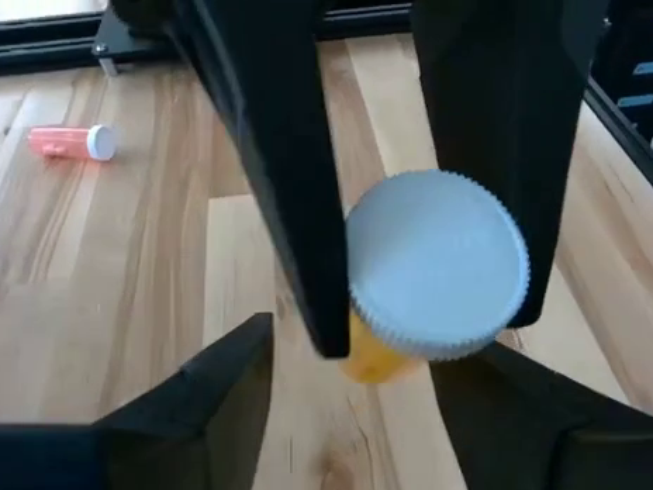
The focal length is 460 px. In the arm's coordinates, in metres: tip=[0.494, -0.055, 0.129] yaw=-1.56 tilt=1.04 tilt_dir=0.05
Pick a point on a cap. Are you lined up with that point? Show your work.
Cap: pixel (441, 264)
Going straight down, the gripper lands at: (360, 336)
Gap right in the picture ≈ 0.011 m
Gap up in the picture ≈ -0.013 m, ignoring height (the point only appears above the landing spot because of the viewpoint)
Picture right, in the arm's axes = (cos(yaw), sin(yaw)) = (cos(-1.56), sin(-1.56)) = (0.011, -1.000)
Picture up, in the arm's axes = (-sin(yaw), cos(yaw)) = (1.000, 0.011)
Move = gap right × picture right + gap up × picture up = 0.011 × (0.011, -1.000) + (-0.013) × (1.000, 0.011) = (-0.013, -0.011) m
New position = tip + move = (0.494, -0.055) + (-0.013, -0.011) = (0.481, -0.066) m
Length of the move = √((-0.013)² + (-0.011)²) = 0.017 m
Lined up (within 0.02 m)? 0.017 < 0.02, so yes
